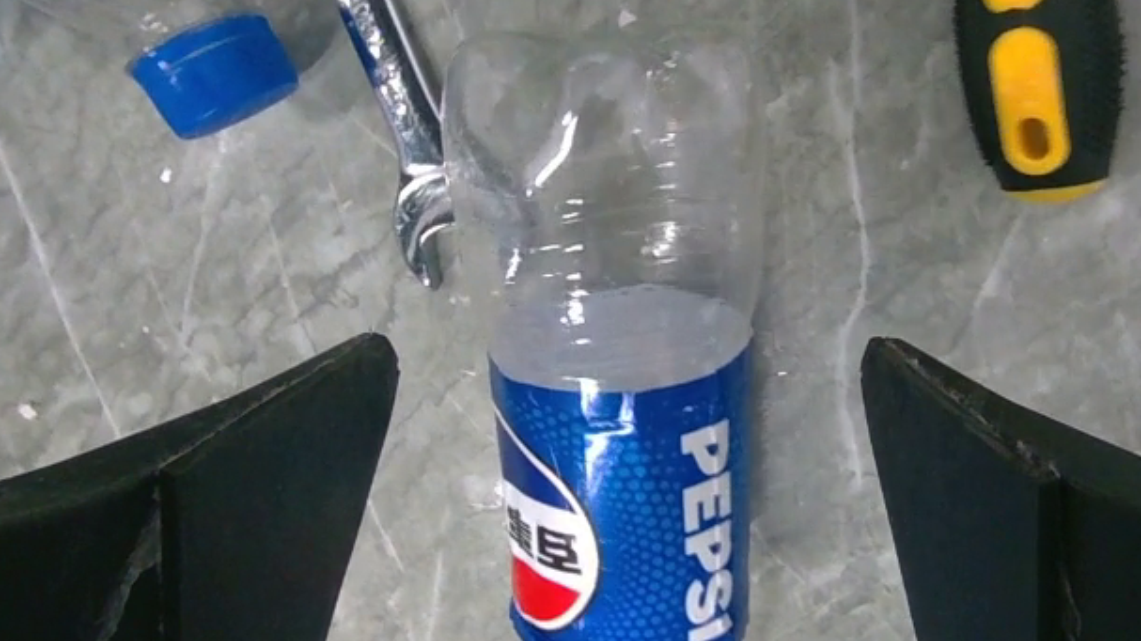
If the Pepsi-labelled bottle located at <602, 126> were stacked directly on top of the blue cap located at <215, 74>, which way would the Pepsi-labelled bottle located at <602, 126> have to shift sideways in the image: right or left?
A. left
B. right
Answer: A
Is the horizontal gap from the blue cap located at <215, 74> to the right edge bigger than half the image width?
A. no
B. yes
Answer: B
